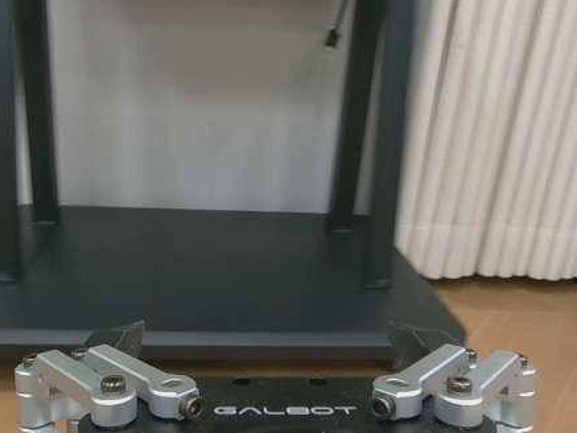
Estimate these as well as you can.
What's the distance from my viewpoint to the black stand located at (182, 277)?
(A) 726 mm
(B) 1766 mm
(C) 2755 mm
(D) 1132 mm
(A)
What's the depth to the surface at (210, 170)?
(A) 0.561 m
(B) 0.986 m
(B)
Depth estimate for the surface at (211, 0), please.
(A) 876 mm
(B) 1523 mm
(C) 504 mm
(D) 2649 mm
(A)
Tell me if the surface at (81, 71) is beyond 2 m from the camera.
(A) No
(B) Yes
(A)
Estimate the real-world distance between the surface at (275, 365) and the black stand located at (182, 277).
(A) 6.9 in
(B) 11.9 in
(A)
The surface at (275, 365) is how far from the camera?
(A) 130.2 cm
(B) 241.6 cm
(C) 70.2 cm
(C)
